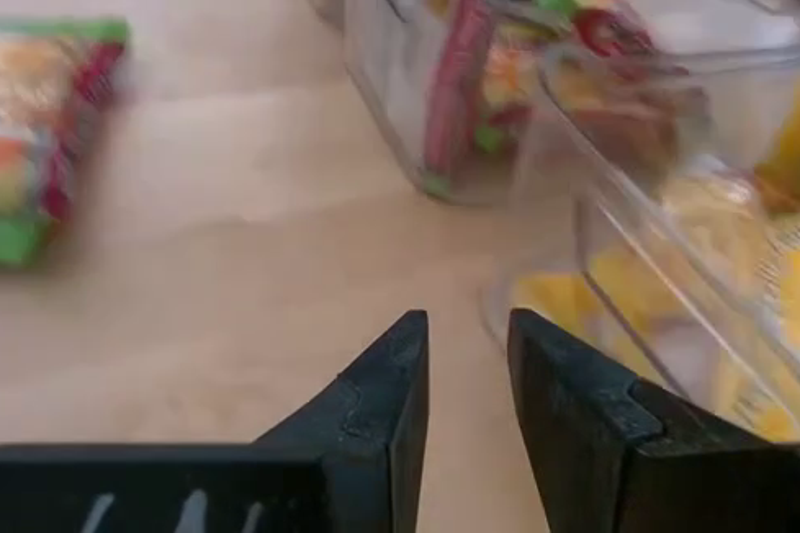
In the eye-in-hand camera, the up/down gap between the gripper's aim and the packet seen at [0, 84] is 1.8 in up.
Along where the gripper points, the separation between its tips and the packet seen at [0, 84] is 4.6 in.
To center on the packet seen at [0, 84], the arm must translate left.
